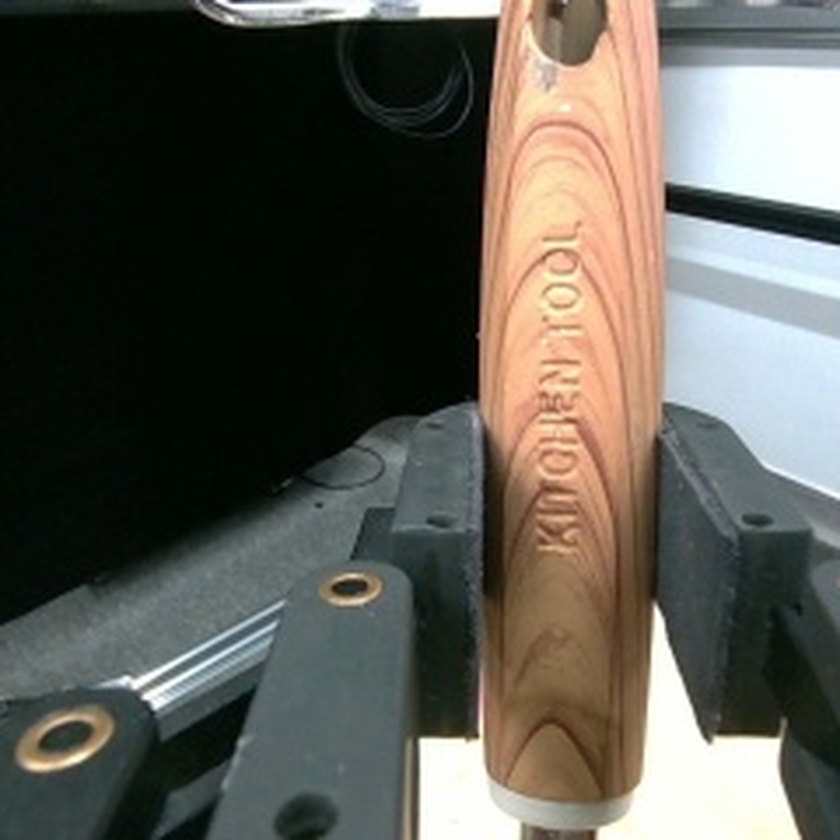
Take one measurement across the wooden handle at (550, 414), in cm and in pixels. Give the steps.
Actual size ≈ 2.2 cm
Endpoints: (484, 414), (659, 414)
Size in the image = 659 − 484 = 175 px
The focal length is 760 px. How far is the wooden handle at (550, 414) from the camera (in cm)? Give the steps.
Depth = focal length × actual size / size in the image = 760 × 2.2 / 175 = 9.6 cm
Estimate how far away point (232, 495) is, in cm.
155.2
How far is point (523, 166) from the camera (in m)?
0.09
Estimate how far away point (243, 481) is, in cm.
155.9
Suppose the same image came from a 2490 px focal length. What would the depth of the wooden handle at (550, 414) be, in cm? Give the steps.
Depth = focal length × actual size / size in the image = 2490 × 2.2 / 175 = 31.3 cm
